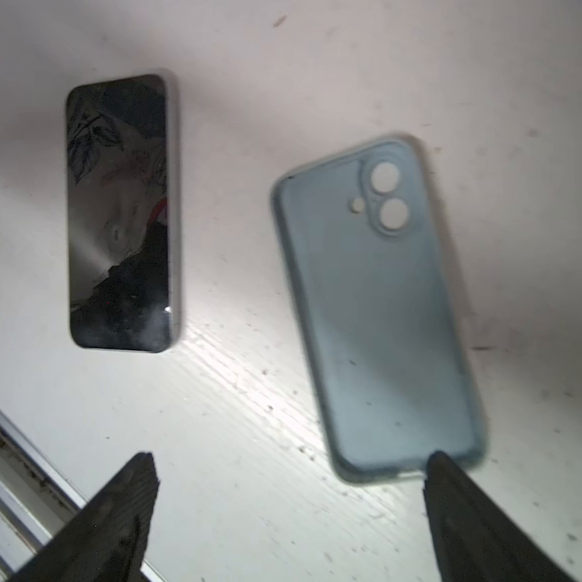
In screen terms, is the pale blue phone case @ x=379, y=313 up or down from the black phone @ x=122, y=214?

down

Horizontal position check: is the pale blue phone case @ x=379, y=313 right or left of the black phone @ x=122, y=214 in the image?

right

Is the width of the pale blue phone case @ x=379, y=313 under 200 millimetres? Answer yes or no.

Yes.

